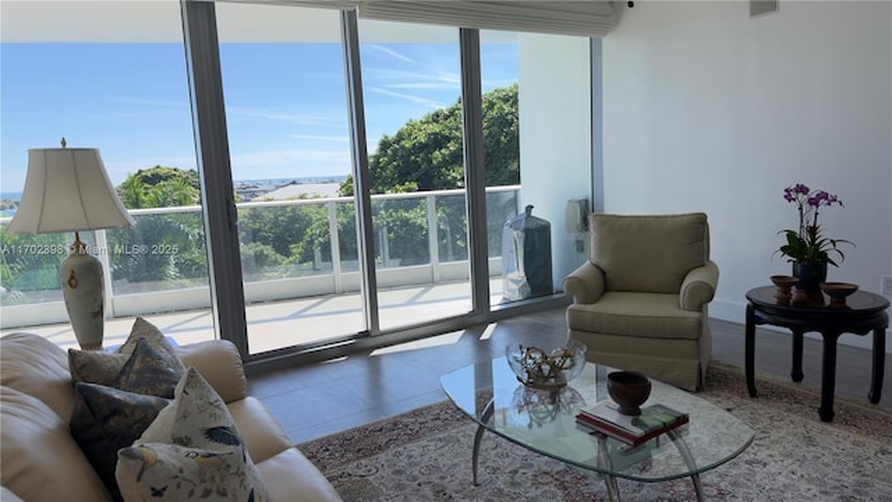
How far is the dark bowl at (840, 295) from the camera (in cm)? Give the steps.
Edge pixels: (822, 285), (858, 289)
Actual size ≈ 16.1 cm
Apparent size = √((858 − 822)² + (289 − 285)²) = 36 px
Focal length ≈ 580 px
Depth = focal length × actual size ÷ apparent size = 580 × 16.1 ÷ 36 = 259.4 cm
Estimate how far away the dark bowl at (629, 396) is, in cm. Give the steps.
Edge pixels: (629, 371), (629, 415)
Actual size ≈ 13.7 cm
Apparent size = 415 − 371 = 44 px
Depth = focal length × actual size ÷ apparent size = 580 × 13.7 ÷ 44 = 180.6 cm
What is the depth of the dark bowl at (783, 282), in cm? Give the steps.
Edge pixels: (770, 279), (798, 281)
Actual size ≈ 13.1 cm
Apparent size = √((798 − 770)² + (281 − 279)²) = 28 px
Depth = focal length × actual size ÷ apparent size = 580 × 13.1 ÷ 28 = 271.4 cm
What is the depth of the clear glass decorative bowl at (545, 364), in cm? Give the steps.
Edge pixels: (507, 362), (585, 359)
Actual size ≈ 28.0 cm
Apparent size = √((585 − 507)² + (362 − 359)²) = 78 px
Depth = focal length × actual size ÷ apparent size = 580 × 28.0 ÷ 78 = 208.2 cm
